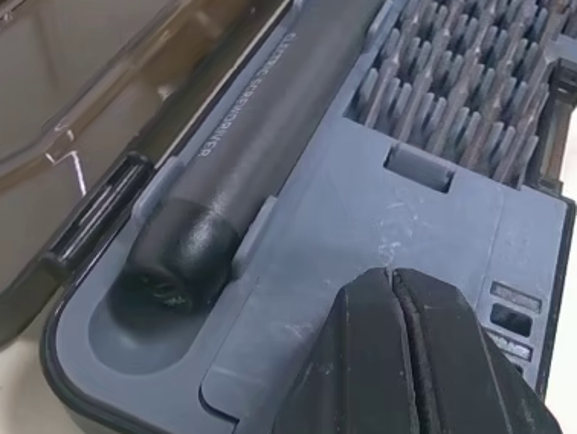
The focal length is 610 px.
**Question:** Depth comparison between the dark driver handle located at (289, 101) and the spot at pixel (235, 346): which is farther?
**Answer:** The dark driver handle located at (289, 101).

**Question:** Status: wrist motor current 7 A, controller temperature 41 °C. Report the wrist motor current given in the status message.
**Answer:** The wrist motor current is 7 A.

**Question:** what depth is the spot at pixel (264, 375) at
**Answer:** 0.095 m.

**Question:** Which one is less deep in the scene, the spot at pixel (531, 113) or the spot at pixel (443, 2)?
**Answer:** The spot at pixel (531, 113).

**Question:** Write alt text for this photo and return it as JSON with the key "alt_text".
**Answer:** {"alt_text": "Close-up of an open grey tool case holding a dark electric screwdriver and rows of bits, with black gripper fingers in the foreground."}

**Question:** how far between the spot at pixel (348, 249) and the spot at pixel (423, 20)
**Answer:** 0.075 m.

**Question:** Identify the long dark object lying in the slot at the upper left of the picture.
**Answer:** It is an electric screwdriver.

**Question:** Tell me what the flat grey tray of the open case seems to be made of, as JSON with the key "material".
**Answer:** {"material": "plastic"}

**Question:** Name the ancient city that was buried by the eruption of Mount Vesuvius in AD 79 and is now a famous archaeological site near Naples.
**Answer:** The city is Pompeii.

